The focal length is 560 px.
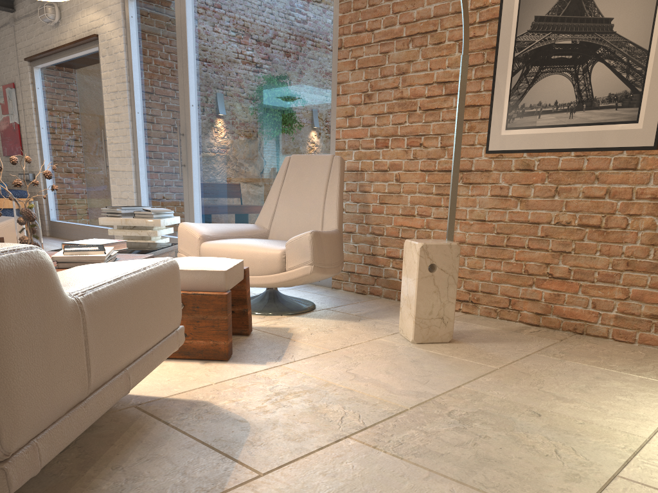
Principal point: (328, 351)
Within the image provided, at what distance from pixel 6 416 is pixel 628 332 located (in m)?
2.97

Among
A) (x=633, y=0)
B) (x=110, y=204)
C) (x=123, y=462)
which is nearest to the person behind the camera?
(x=123, y=462)

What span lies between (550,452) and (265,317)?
2.06 meters

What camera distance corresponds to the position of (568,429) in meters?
1.90

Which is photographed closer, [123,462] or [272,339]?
[123,462]

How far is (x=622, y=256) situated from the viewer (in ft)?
9.69

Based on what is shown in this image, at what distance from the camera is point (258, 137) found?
4810 mm

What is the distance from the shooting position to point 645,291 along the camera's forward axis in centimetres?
291

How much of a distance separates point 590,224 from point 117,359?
261 centimetres

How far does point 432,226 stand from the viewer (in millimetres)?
3698

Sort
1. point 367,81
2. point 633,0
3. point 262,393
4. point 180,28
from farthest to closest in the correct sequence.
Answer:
point 180,28 > point 367,81 > point 633,0 > point 262,393

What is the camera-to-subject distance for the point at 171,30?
5.36 meters

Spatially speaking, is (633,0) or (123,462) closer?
(123,462)

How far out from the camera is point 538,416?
6.55 feet

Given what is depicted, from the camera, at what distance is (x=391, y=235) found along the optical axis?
3941 millimetres

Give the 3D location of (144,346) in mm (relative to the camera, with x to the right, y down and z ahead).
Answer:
(-549, -13, 1665)

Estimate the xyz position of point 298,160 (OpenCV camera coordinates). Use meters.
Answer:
(-0.21, -1.34, 3.93)

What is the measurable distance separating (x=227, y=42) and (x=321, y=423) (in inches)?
167

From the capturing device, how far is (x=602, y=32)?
9.21 ft

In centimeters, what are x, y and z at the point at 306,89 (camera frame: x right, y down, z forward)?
(-17, -203, 434)

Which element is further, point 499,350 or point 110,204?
point 110,204

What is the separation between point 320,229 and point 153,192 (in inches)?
122

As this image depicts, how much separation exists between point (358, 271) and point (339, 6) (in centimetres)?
182
